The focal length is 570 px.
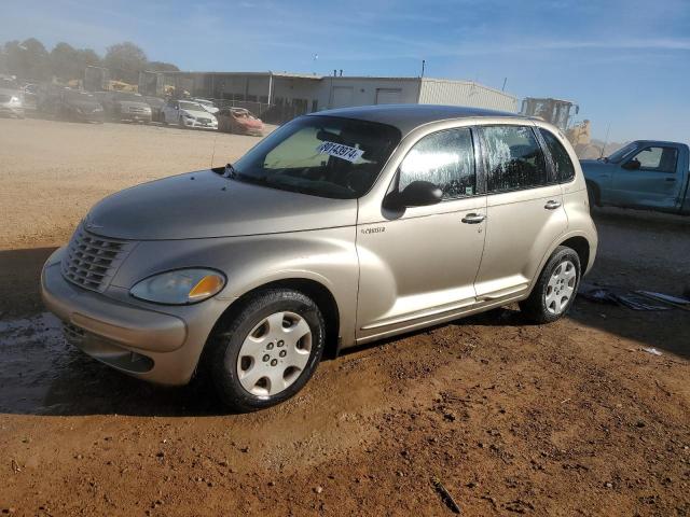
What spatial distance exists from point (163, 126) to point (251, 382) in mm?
29687

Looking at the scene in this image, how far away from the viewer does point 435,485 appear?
9.20 feet

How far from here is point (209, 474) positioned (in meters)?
2.74

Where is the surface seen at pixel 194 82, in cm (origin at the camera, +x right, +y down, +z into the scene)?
(-1724, -2020, 6481)

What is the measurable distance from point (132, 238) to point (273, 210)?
0.81m

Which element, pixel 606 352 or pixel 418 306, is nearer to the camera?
pixel 418 306

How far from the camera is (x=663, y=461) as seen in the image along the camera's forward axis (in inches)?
126

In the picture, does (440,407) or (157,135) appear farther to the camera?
(157,135)

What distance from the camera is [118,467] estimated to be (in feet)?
8.99

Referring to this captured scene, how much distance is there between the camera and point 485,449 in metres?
3.15

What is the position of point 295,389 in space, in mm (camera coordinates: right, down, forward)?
(-298, 795, 3432)

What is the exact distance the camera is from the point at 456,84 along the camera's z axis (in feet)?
131

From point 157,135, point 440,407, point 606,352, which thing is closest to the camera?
point 440,407

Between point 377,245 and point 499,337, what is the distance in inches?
71.4

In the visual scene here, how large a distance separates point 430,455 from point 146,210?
2.13 metres

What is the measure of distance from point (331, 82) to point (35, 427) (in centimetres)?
4746

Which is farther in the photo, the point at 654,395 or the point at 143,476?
the point at 654,395

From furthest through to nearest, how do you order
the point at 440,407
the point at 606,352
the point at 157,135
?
the point at 157,135 > the point at 606,352 > the point at 440,407

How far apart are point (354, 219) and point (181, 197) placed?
3.56 ft

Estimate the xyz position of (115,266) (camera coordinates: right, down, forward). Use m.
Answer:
(-1.24, 0.04, 3.06)

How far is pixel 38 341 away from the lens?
3.93 meters

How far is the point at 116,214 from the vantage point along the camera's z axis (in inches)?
132

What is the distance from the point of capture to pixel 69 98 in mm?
26234
